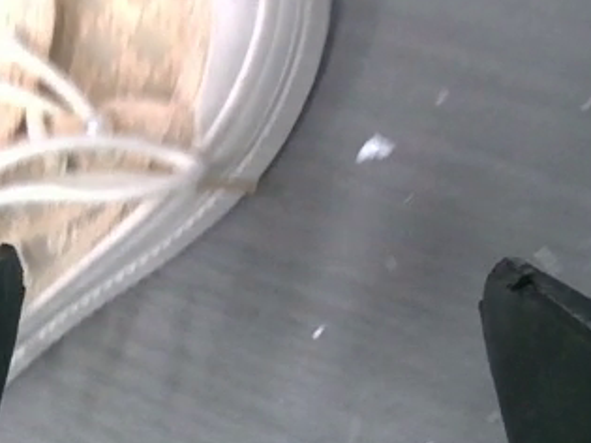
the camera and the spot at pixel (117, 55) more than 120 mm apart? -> Yes
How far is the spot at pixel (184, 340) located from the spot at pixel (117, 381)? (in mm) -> Approximately 29 mm
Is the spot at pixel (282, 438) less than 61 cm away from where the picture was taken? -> Yes
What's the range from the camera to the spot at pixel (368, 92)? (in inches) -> Approximately 10.4 in
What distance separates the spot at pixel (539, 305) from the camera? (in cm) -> Approximately 12.3 cm
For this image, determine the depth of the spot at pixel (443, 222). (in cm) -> Approximately 26.1 cm
